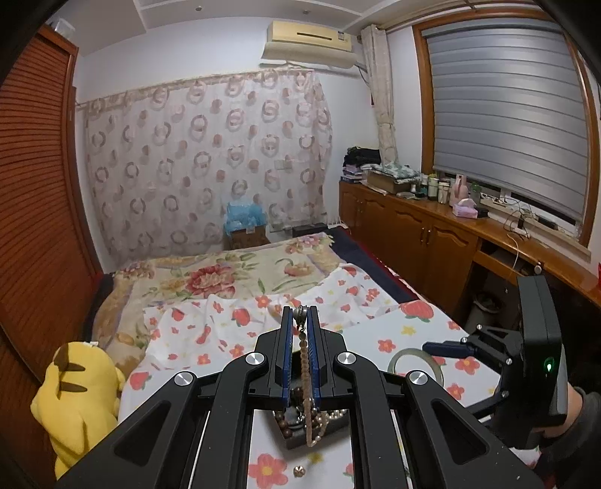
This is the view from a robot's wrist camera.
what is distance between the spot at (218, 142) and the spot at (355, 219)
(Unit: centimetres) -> Roughly 146.2 centimetres.
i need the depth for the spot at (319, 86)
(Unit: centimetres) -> Roughly 175.5 centimetres.
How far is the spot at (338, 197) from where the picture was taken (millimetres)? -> Roughly 2358 millimetres.
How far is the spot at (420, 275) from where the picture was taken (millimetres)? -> Roughly 1520 millimetres.
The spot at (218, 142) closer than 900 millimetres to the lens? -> No.
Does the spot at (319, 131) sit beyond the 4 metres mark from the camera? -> No.
